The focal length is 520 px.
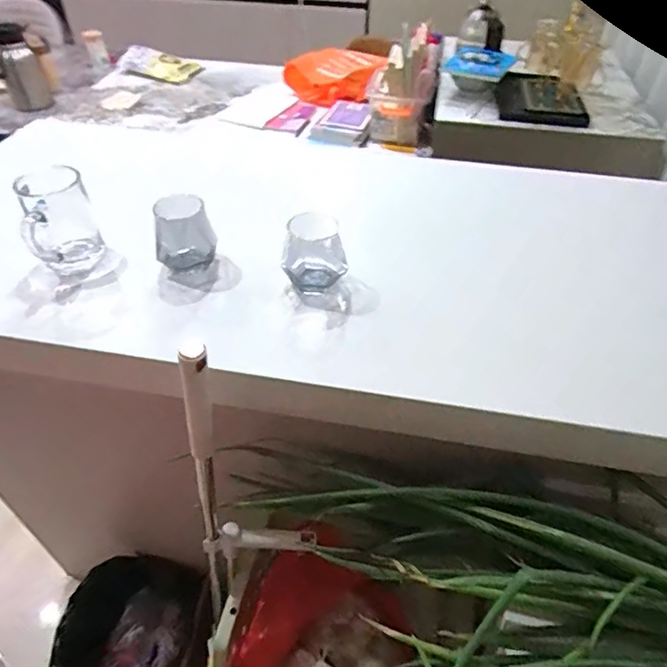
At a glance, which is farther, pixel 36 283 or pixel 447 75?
pixel 447 75

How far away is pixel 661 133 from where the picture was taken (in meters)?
1.399

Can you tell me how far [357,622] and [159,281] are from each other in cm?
61.9

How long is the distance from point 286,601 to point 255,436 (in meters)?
0.290

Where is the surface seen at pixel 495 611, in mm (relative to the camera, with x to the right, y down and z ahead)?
(178, 304, 570)

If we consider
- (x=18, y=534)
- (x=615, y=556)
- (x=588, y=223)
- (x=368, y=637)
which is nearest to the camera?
(x=615, y=556)

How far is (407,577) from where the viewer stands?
0.608 meters

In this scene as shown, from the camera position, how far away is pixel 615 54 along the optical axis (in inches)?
71.55

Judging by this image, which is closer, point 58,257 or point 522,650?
point 522,650

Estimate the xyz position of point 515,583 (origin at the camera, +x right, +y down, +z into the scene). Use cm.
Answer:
(19.8, 27.3, 56.9)

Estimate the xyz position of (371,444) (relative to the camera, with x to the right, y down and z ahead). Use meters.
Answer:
(0.055, 0.160, 0.754)

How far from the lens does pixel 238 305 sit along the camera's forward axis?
71.1 cm

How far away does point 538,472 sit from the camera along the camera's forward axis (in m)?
0.714

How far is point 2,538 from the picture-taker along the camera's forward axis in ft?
5.125

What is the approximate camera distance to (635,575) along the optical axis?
0.577 m

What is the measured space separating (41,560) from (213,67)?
6.385ft

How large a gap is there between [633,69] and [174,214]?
6.020 ft

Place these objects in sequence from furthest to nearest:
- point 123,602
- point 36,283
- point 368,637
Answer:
point 123,602 → point 368,637 → point 36,283

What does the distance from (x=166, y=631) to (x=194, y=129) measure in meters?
1.522

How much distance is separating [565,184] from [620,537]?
0.682 metres

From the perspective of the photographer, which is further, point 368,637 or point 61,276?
point 368,637

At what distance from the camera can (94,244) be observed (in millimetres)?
778

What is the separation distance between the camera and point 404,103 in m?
1.573
